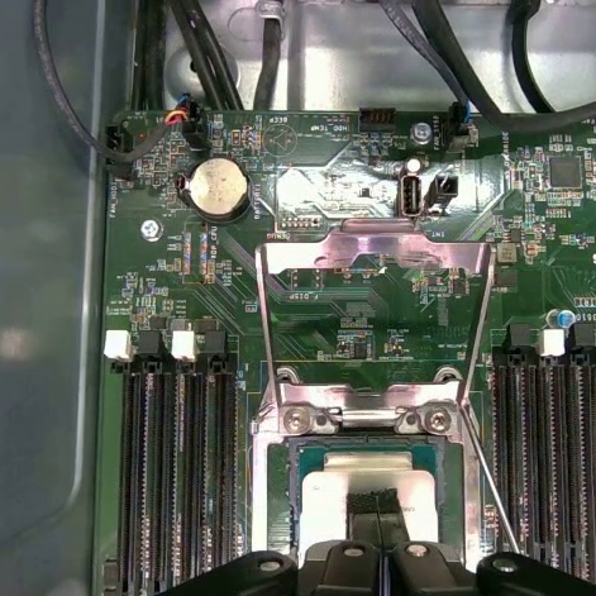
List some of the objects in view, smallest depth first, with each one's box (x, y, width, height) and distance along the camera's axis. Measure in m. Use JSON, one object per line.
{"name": "black cable", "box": [378, 0, 90, 105], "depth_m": 0.136}
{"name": "black memory slot", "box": [523, 366, 21, 195], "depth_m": 0.164}
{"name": "black usb port", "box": [399, 175, 24, 41], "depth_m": 0.165}
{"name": "black memory slot", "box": [181, 372, 25, 208], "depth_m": 0.166}
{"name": "black memory slot", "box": [210, 373, 28, 194], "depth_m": 0.167}
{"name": "black memory slot", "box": [545, 366, 27, 206], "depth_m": 0.168}
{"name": "black memory slot", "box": [492, 364, 22, 184], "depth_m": 0.168}
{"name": "black cable", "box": [506, 0, 48, 113], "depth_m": 0.186}
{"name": "black cable", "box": [183, 0, 60, 110], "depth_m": 0.189}
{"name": "black cable", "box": [168, 0, 59, 110], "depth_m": 0.189}
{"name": "black cable", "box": [253, 19, 29, 91], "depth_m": 0.194}
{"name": "black cable", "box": [144, 0, 23, 110], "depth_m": 0.194}

